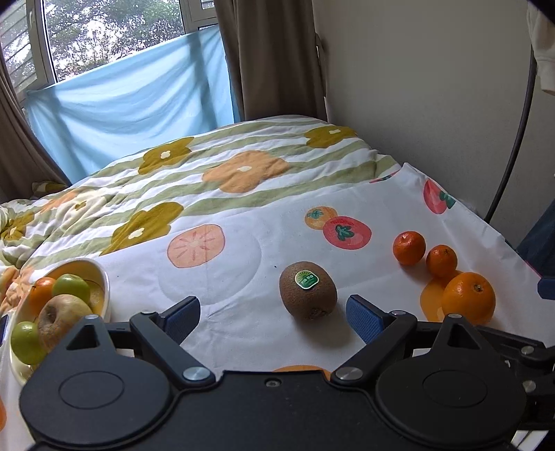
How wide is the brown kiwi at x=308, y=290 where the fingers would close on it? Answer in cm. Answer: 4.8 cm
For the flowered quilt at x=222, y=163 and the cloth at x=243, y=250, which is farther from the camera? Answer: The flowered quilt
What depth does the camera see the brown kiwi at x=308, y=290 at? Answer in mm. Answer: 217 mm
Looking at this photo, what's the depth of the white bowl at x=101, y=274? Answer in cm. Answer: 26.5 cm
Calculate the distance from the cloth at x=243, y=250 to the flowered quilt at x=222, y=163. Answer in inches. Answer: 27.0 in
